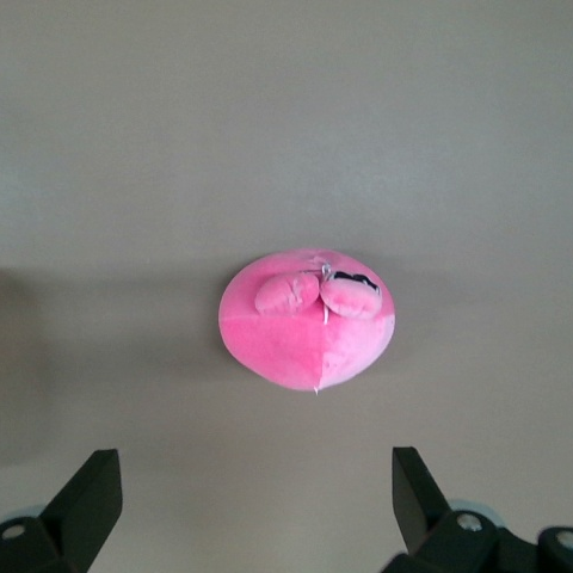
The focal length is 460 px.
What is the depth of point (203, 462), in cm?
60.3
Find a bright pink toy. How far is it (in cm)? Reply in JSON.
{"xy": [306, 319], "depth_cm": 42.4}
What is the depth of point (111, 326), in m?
0.574
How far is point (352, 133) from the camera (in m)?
0.540
